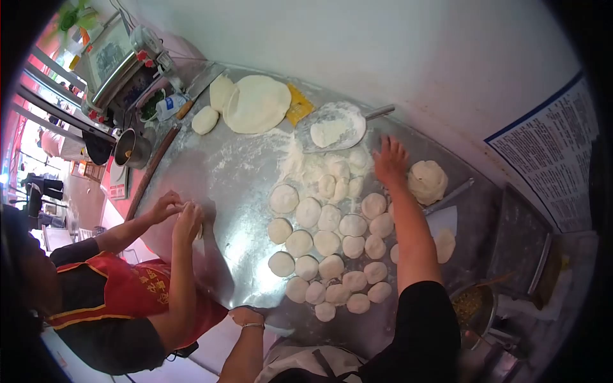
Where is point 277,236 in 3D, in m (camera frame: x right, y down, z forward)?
(-0.072, 0.136, 0.533)

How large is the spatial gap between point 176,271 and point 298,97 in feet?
1.99

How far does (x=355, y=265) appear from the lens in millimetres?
520

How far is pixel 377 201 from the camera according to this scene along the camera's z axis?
0.52m

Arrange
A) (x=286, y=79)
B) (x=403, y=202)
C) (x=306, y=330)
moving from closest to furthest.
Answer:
(x=403, y=202) → (x=306, y=330) → (x=286, y=79)

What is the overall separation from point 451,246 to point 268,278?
22.79 inches

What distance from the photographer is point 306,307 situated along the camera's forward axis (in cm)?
50.5

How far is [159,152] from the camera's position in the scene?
0.58 metres

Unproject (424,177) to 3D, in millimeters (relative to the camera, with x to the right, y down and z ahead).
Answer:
(350, -26, 492)

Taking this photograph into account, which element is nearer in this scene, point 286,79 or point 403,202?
point 403,202

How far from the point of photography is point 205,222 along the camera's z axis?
1.835ft

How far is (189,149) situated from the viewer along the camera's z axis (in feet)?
1.93

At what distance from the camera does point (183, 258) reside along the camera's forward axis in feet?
1.28

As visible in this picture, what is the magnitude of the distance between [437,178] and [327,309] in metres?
0.50

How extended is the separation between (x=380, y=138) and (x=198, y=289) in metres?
0.77

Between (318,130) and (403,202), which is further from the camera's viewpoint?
(318,130)

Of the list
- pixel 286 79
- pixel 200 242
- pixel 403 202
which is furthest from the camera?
pixel 286 79

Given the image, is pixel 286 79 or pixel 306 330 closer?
pixel 306 330

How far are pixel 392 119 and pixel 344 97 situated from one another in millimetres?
171

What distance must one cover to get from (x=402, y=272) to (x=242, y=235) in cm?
43.5

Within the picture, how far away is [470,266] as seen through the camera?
1.555ft

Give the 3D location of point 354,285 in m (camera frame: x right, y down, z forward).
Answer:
(0.143, 0.275, 0.492)

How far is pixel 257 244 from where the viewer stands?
1.776ft
